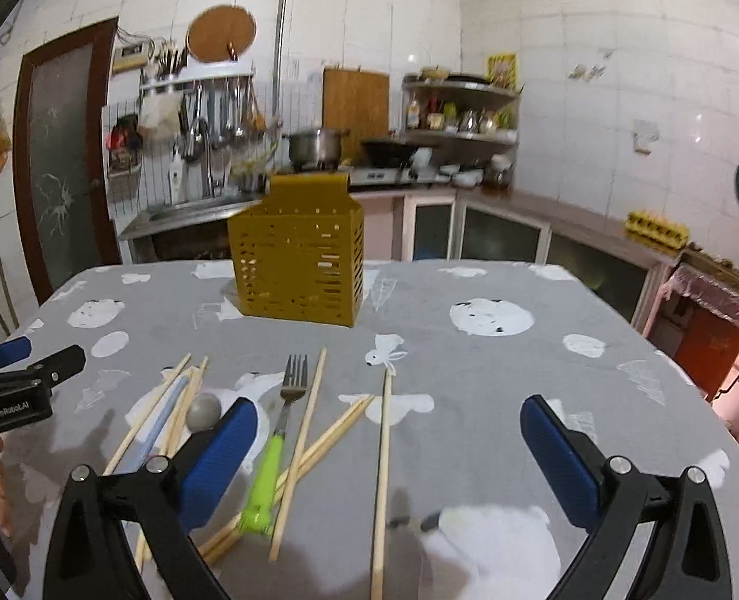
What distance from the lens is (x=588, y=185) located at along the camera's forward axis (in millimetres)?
1375

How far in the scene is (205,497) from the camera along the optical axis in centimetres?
6.5

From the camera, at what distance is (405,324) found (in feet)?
1.222

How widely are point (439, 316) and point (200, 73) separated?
5.268ft

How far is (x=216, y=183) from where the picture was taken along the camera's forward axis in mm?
1381

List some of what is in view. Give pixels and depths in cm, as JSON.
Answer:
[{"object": "green-handled fork", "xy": [272, 456], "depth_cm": 19.7}, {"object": "yellow utensil holder", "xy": [298, 265], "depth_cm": 35.4}, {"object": "lone chopstick", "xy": [381, 487], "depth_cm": 18.7}, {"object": "desk", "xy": [490, 286], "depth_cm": 46.6}]

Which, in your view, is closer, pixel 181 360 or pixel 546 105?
pixel 181 360

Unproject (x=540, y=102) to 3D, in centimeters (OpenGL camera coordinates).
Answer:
(100.5, 120.2, -144.7)

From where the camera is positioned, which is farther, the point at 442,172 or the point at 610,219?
the point at 442,172

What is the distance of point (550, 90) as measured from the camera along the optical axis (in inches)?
53.46

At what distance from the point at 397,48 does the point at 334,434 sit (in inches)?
86.45

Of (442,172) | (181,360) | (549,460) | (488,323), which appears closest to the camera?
(549,460)

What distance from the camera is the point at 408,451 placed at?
21.7 cm

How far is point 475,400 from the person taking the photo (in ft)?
0.859

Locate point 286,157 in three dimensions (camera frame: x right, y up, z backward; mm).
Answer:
(-454, 771, -1569)

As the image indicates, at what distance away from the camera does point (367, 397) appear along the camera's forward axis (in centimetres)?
27.0

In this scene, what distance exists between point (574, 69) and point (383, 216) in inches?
56.86

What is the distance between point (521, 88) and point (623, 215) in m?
1.013
